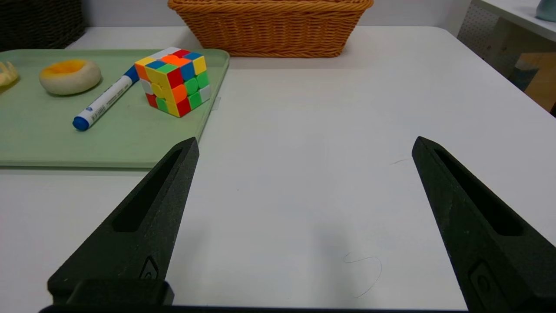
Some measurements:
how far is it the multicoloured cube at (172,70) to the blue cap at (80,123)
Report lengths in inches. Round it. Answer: 5in
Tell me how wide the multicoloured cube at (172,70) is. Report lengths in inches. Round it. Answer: 3in
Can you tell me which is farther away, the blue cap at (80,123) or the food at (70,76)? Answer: The food
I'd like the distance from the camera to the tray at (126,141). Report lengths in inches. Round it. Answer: 12in
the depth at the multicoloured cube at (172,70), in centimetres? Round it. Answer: 29cm
